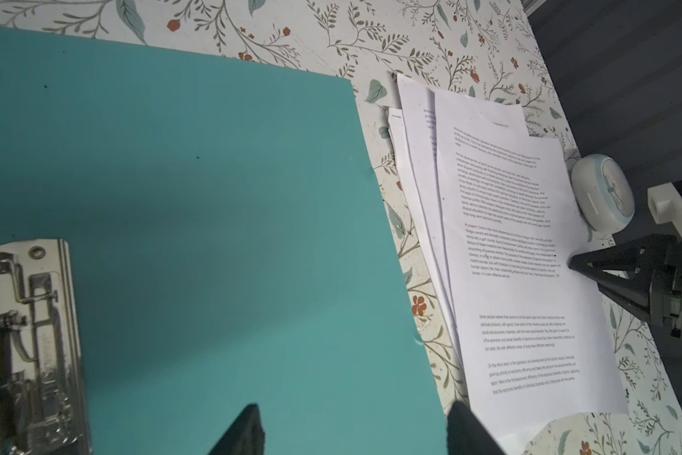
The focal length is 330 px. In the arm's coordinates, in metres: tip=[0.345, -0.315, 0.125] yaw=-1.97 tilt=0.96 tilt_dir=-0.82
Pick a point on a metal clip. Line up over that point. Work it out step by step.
Metal clip: pixel (28, 433)
Where the gripper would land: (250, 400)
Gap right in the image ≈ -0.090 m
Gap up in the image ≈ -0.009 m
Image right, in the arm's axes = (cos(yaw), sin(yaw)) = (cos(-1.97), sin(-1.97)) = (-0.389, -0.921)
Image up, in the arm's axes = (-sin(yaw), cos(yaw)) = (0.921, -0.389)
Move = gap right × image right + gap up × image up = -0.090 × (-0.389, -0.921) + (-0.009) × (0.921, -0.389) = (0.027, 0.086) m
New position = tip + move = (0.345, -0.315) + (0.027, 0.086) = (0.372, -0.229) m
Length of the move = √(0.027² + 0.086²) = 0.090 m
Lined up already (within 0.02 m)? 0.090 ≥ 0.02, so no
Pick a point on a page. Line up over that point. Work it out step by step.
Page: pixel (536, 338)
Where the gripper would land: (250, 400)
Gap right in the image ≈ 0.279 m
Gap up in the image ≈ 0.043 m
Image right, in the arm's axes = (cos(yaw), sin(yaw)) = (cos(-1.97), sin(-1.97)) = (-0.389, -0.921)
Image up, in the arm's axes = (-sin(yaw), cos(yaw)) = (0.921, -0.389)
Move = gap right × image right + gap up × image up = 0.279 × (-0.389, -0.921) + 0.043 × (0.921, -0.389) = (-0.069, -0.274) m
New position = tip + move = (0.345, -0.315) + (-0.069, -0.274) = (0.276, -0.589) m
Length of the move = √((-0.069)² + (-0.274)²) = 0.283 m
Lined up already (within 0.02 m)? 0.283 ≥ 0.02, so no
